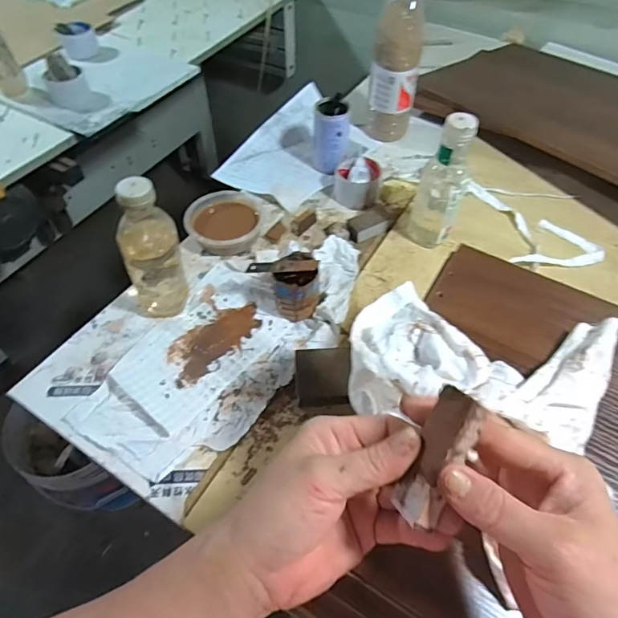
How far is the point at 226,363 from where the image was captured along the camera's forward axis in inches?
24.25

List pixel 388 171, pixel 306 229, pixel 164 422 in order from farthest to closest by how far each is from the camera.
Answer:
pixel 388 171
pixel 306 229
pixel 164 422

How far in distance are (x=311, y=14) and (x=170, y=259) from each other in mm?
1256

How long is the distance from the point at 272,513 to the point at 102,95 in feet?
3.487

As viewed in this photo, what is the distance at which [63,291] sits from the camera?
1751 millimetres

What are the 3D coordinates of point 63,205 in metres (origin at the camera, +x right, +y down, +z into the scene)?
(-0.774, -0.327, 1.432)

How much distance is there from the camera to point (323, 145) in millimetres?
834

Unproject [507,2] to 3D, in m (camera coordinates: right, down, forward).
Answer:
(0.506, -0.780, 1.159)

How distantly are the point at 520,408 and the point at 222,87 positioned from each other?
1.847m

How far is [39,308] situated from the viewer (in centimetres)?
170.9

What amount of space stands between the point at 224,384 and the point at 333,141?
19.19 inches

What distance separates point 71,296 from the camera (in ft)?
5.807

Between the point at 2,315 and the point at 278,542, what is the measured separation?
1.762 meters

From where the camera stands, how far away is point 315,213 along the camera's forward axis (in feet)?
2.659

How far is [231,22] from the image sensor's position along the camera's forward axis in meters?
1.267

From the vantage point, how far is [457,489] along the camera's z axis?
0.212 meters

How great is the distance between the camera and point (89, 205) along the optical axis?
5.042 ft

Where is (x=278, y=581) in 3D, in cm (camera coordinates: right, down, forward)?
(-1.6, 14.0, 23.4)

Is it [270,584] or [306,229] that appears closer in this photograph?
[270,584]

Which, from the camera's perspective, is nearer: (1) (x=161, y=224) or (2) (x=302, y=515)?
(2) (x=302, y=515)

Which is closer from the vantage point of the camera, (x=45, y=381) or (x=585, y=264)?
(x=45, y=381)

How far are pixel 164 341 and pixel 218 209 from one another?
0.875ft

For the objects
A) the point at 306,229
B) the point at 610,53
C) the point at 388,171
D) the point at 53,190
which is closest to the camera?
the point at 306,229
